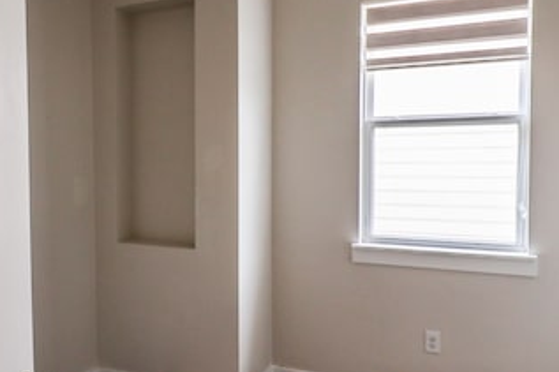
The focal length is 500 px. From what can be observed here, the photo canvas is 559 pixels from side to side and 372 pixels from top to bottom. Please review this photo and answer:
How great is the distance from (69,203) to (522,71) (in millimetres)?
2592

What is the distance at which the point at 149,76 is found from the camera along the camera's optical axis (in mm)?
3073

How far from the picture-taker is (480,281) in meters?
2.73

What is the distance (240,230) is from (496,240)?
1.35m

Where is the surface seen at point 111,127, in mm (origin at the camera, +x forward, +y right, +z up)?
(2994, -1054, 365)

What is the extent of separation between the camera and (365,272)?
9.65 feet

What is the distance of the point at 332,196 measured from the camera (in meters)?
2.99

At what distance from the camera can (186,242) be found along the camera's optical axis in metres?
3.02

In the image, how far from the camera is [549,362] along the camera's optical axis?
264 centimetres

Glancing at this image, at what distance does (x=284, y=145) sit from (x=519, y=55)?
52.0 inches

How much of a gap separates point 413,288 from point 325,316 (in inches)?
21.6

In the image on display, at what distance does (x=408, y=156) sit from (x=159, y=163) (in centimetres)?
149

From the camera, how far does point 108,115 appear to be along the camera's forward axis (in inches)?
118

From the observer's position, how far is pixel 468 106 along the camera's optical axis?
9.09 ft

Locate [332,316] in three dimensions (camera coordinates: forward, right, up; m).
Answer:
(3.02, 0.30, -0.78)

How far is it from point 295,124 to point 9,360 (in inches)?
89.6

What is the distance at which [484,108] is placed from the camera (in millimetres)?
2744

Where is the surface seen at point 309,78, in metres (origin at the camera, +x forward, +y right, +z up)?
(3.00, 0.16, 0.65)
